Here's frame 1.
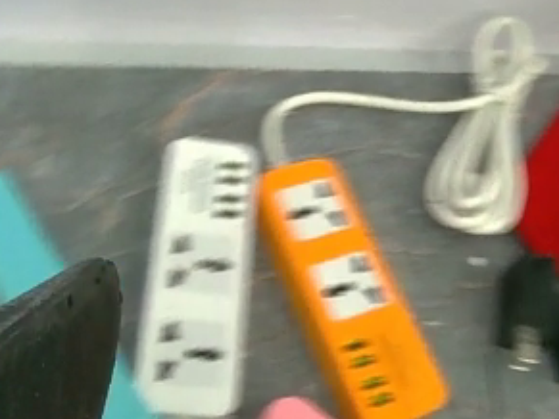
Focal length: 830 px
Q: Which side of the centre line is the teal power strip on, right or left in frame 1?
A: left
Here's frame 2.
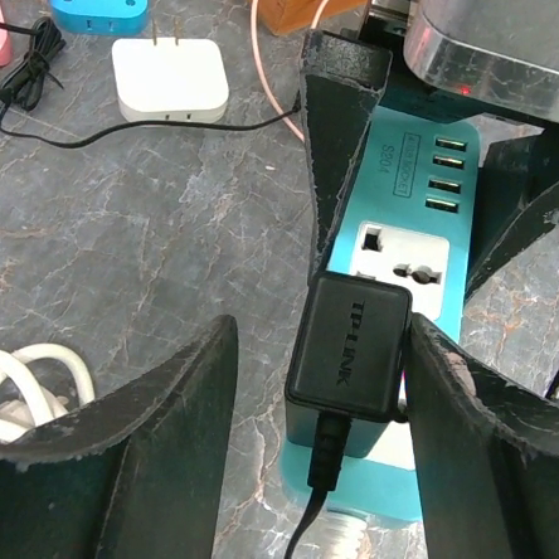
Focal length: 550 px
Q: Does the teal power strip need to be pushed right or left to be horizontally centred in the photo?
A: left
